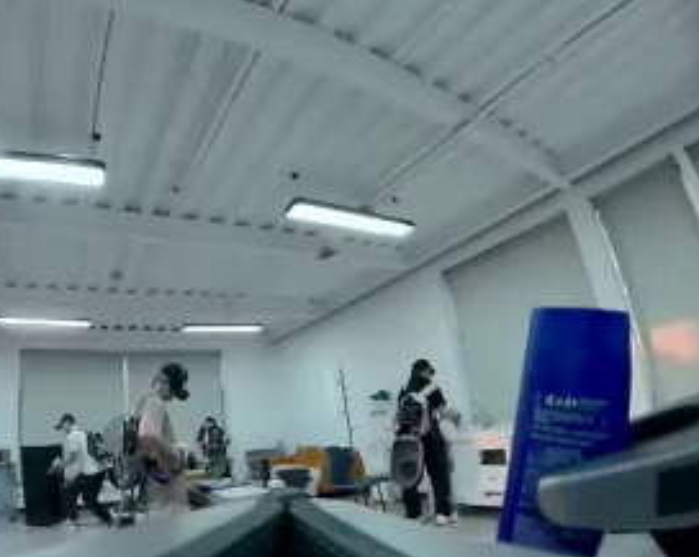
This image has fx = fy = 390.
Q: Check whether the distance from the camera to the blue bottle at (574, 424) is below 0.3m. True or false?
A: true
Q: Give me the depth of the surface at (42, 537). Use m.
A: ~2.8m
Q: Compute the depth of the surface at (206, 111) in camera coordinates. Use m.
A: ~2.1m
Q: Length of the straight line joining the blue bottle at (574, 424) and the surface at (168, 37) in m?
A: ~2.1m
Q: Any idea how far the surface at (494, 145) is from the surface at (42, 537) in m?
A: ~5.6m
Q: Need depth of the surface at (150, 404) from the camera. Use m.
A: ~2.1m
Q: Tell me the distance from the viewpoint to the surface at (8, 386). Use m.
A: ~3.8m
